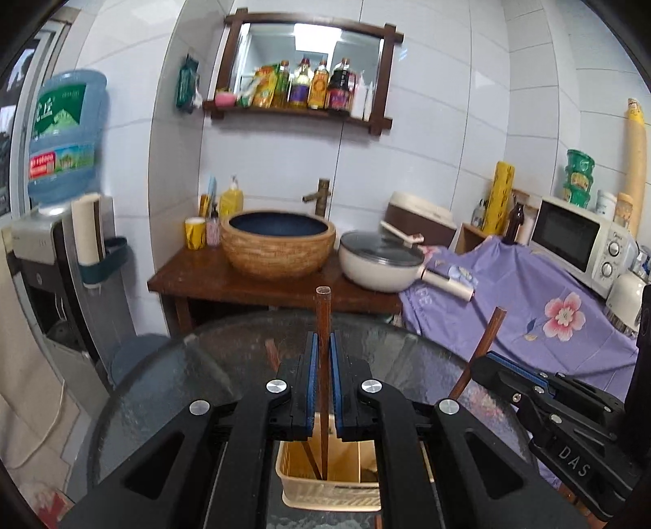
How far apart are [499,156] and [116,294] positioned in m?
1.826

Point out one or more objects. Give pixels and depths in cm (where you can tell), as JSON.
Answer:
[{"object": "upright wooden chopstick", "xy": [323, 325], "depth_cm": 11.6}, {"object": "cream utensil caddy", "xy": [325, 486], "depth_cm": 14.9}, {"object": "round glass table", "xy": [170, 391]}]

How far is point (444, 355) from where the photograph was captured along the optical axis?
53.2cm

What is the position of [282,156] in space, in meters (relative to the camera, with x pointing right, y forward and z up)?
(-0.176, 0.942, 0.485)

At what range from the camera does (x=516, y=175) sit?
0.907m

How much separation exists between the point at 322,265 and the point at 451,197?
74.2cm

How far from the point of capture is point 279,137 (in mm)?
906

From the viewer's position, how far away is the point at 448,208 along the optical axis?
43.36 inches

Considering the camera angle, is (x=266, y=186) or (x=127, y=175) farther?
(x=266, y=186)

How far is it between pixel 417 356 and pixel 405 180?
0.804 m

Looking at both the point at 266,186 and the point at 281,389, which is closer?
the point at 281,389

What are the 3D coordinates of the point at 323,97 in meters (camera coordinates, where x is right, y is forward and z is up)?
(-0.006, 0.773, 0.664)

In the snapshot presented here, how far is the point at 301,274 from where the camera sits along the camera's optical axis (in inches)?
29.59

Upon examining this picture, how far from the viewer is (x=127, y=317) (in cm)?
72.1

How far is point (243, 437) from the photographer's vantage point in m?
0.056

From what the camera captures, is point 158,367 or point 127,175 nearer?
point 158,367

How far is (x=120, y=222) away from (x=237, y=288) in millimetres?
469

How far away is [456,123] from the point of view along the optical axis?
2.980 ft
